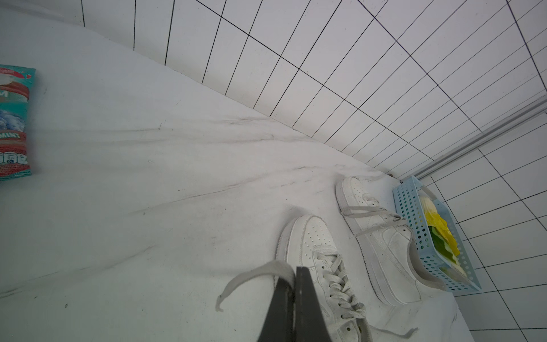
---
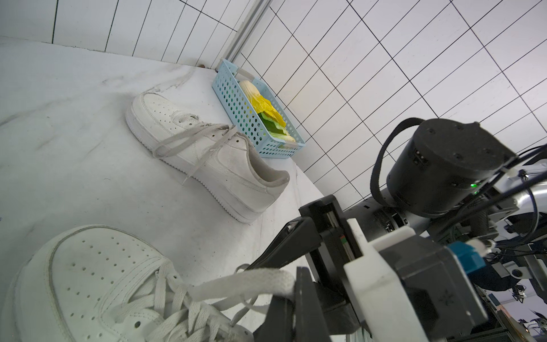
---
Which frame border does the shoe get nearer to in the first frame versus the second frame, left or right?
Right.
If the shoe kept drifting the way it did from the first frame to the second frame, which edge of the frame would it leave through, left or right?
Left.
